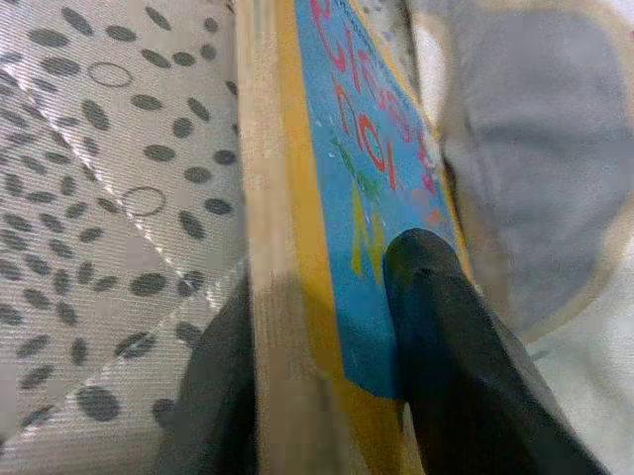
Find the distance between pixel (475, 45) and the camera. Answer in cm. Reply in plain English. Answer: In this image, the depth of pixel (475, 45) is roughly 22.2 centimetres.
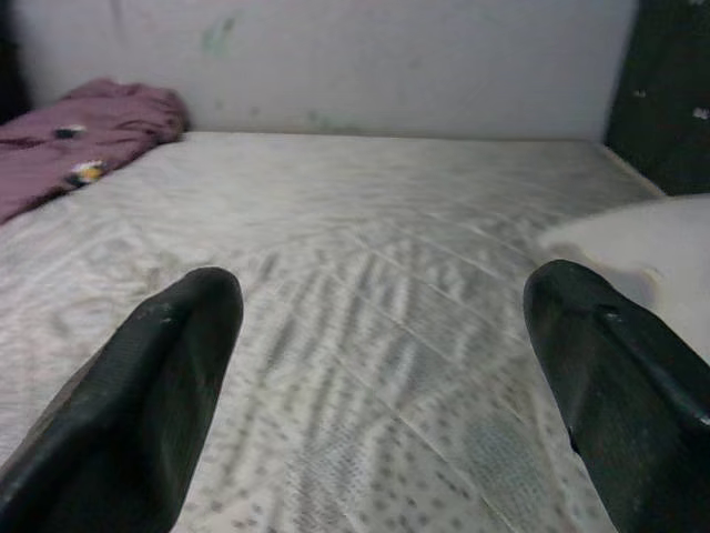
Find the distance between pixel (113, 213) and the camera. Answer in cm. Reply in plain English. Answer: In this image, the depth of pixel (113, 213) is roughly 86.9 centimetres.
